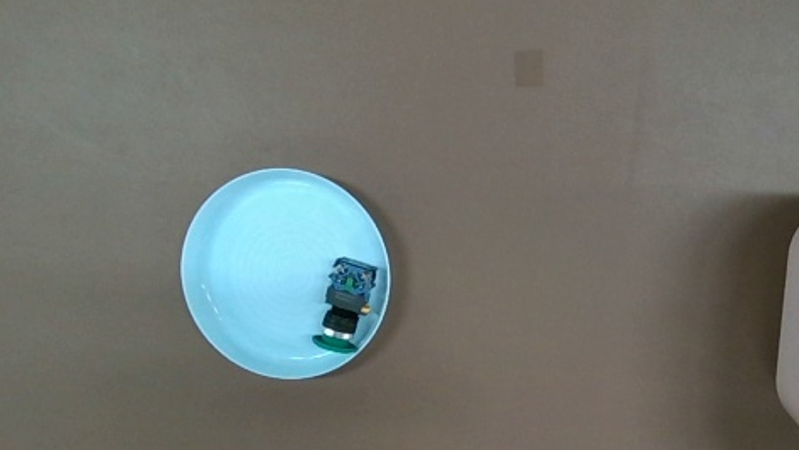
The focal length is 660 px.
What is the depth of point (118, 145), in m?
0.57
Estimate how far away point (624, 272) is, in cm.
56.8
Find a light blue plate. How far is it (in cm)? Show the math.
Pixel: (265, 240)
Endpoints: (214, 345), (357, 202)
Apparent span = sqrt((357 - 214)**2 + (345 - 202)**2) = 202 px
Physical span ~ 18.2 cm
Distance from the camera = focal length * physical span / apparent span = 660 * 18.2 / 202 = 59.5 cm
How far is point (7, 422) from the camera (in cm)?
61.8
